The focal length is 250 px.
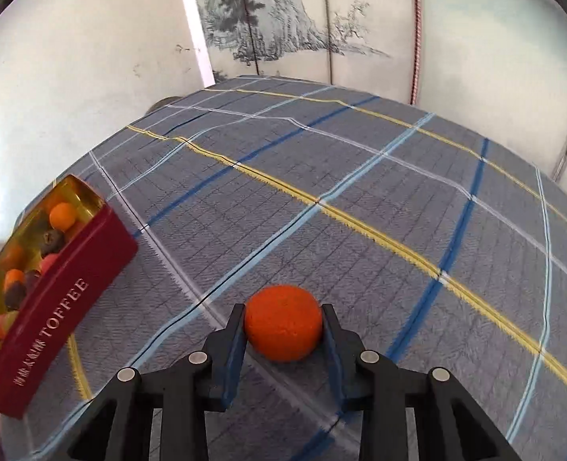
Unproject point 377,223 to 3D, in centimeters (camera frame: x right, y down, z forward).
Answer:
(6.8, -0.6, 16.8)

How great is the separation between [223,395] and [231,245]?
0.117 metres

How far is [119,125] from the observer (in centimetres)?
125.4

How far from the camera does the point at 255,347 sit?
10.1 cm

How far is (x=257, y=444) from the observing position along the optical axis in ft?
0.266

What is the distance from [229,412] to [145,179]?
0.258 meters

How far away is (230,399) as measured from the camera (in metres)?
0.064

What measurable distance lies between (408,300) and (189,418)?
12.6cm

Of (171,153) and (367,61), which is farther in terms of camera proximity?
(367,61)

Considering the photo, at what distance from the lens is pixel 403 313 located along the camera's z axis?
120mm

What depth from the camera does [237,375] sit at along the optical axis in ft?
0.256

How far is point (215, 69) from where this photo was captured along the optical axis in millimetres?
1412

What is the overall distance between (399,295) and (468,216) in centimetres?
10.8

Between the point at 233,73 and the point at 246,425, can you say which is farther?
the point at 233,73

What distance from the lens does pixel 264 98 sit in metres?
0.401

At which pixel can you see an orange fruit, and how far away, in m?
(284, 322), 0.097 m

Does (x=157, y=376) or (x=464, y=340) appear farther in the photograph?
(x=464, y=340)

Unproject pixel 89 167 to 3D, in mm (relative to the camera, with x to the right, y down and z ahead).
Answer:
(-357, -125, 338)
